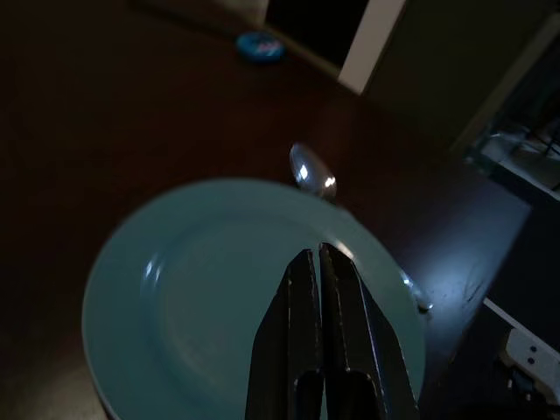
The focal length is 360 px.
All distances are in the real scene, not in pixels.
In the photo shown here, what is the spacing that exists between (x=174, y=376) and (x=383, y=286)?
16.1 cm

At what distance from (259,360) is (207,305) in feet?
0.523

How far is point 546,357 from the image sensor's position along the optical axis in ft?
1.250

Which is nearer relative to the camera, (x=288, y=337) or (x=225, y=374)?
(x=288, y=337)

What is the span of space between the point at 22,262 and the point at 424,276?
303 millimetres

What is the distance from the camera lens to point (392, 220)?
0.356m

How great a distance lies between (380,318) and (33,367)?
186mm

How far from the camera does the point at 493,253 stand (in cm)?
36.7

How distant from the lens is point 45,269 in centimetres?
21.3

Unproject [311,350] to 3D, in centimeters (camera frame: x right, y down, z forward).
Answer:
(0.5, 2.7, 6.7)

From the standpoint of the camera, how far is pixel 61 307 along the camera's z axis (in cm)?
20.0

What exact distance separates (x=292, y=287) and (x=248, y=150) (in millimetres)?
302

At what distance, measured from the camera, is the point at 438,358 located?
255 mm

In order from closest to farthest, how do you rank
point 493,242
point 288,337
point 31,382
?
point 288,337
point 31,382
point 493,242

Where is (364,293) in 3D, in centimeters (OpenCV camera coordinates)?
(1.9, 2.0, 8.3)

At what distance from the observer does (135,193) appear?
0.277m

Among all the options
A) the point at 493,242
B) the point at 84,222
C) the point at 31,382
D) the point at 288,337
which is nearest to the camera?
the point at 288,337

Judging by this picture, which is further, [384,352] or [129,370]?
[129,370]

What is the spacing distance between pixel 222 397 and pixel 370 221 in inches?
8.50

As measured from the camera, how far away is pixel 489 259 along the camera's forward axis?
35.8cm

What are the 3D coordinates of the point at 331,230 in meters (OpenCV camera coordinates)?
(0.039, 0.019, 0.299)

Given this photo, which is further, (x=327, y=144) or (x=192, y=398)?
(x=327, y=144)

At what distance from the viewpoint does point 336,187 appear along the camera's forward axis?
351mm
